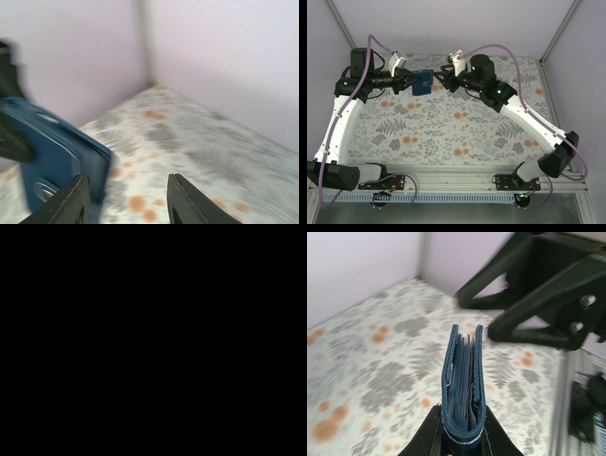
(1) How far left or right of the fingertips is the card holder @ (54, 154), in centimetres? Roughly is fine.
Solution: Left 4 cm.
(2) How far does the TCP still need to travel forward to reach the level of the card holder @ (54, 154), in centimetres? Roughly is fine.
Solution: 2 cm.
